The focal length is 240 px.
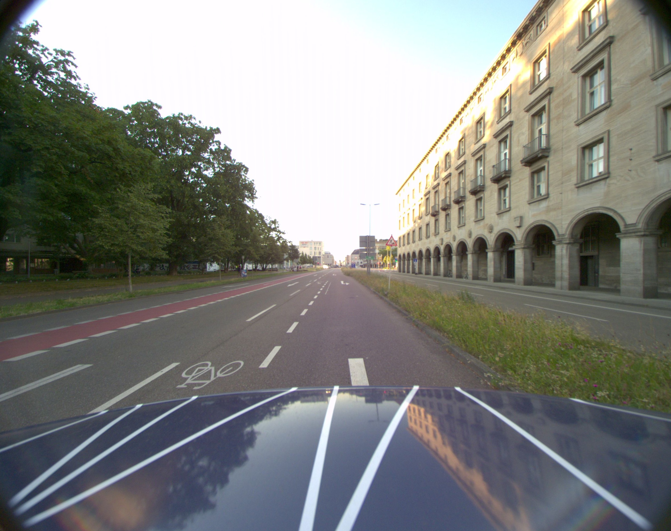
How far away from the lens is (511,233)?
2006 centimetres

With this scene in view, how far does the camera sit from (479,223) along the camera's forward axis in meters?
24.6

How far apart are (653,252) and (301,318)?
20358 millimetres

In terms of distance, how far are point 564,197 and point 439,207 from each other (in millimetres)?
19726

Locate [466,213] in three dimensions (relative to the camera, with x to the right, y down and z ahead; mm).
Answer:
(15001, -6320, 27171)

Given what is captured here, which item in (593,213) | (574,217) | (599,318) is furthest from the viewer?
(574,217)

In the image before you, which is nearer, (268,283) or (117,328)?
(117,328)

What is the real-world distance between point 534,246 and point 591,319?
1324cm

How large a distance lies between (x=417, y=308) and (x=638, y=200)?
560 inches

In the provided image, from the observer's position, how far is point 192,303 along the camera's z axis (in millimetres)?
11465

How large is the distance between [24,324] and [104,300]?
4.30 metres

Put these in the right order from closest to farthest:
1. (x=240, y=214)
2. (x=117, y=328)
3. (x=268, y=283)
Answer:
1. (x=117, y=328)
2. (x=268, y=283)
3. (x=240, y=214)

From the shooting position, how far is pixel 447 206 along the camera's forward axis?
30.9 metres

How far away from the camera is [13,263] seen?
134ft

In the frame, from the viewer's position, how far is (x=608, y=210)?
1279 cm

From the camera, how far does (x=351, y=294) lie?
13.5m

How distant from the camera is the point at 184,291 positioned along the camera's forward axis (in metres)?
16.6

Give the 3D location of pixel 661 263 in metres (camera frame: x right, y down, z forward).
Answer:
(18.24, -0.27, 13.24)

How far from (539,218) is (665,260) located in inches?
246

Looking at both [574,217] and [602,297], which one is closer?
[602,297]

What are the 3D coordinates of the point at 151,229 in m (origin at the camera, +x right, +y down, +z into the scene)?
(-10.94, -2.30, 13.88)

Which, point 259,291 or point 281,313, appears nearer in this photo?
point 281,313

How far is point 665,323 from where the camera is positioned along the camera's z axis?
7.48 m
